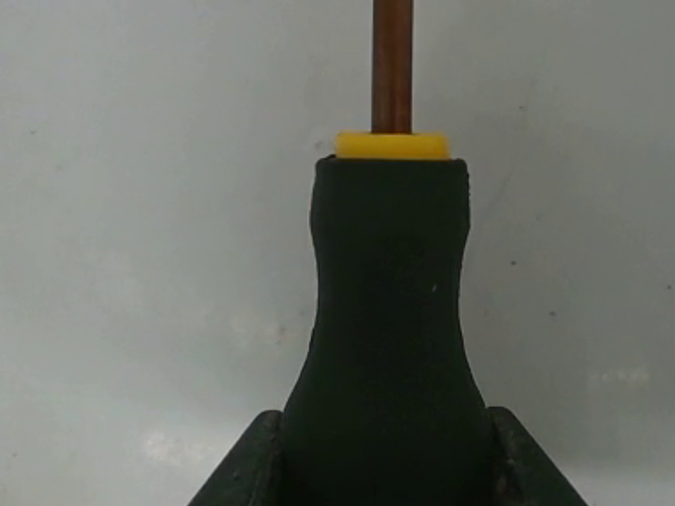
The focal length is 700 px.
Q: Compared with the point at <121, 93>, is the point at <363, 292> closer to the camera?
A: Yes
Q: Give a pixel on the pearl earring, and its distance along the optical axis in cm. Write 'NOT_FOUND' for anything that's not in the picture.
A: NOT_FOUND
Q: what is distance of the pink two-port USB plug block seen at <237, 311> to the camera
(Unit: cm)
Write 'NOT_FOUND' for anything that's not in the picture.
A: NOT_FOUND
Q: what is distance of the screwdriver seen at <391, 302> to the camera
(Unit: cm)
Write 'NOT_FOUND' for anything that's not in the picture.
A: 7.7
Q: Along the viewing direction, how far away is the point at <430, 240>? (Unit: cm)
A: 7.6
